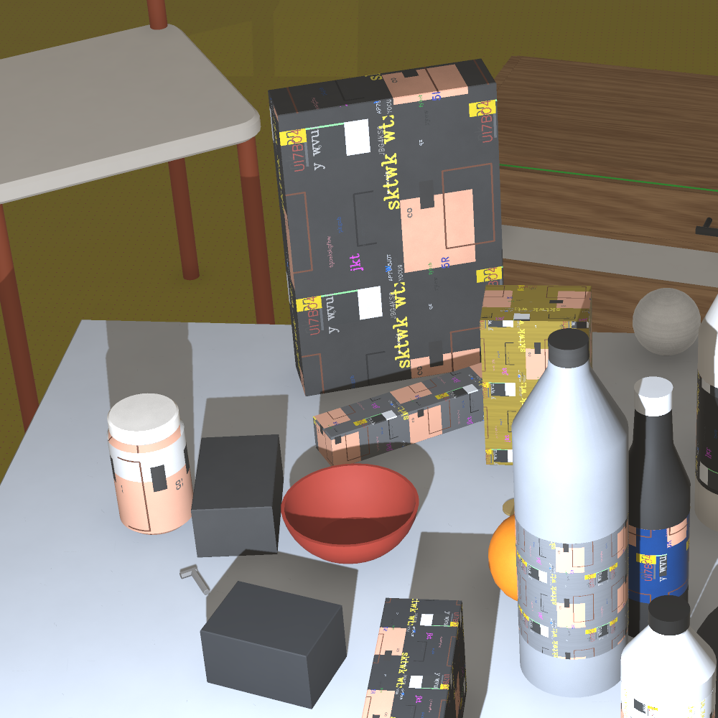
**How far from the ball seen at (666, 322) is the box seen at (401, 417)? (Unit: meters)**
Somewhere around 0.29 m.

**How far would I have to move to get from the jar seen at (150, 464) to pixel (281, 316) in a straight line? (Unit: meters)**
~1.61 m

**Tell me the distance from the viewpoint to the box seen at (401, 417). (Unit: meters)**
That's 1.97 m.

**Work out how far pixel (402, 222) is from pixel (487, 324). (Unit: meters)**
Looks like 0.17 m.

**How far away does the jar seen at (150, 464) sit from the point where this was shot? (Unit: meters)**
Around 1.85 m.

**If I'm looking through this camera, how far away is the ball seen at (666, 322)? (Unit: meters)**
Looks like 2.04 m.

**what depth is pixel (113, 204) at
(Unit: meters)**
It's 3.82 m away.

